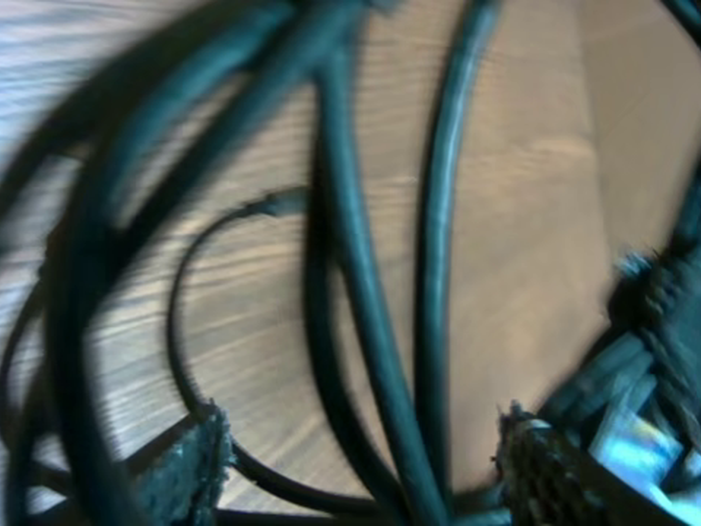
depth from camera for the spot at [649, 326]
approximately 11.3 centimeters
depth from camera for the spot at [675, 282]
approximately 11.1 centimeters
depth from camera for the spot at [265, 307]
approximately 33.3 centimeters
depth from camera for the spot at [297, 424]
approximately 34.8 centimeters
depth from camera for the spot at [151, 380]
approximately 27.8 centimeters
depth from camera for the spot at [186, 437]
approximately 7.9 centimeters
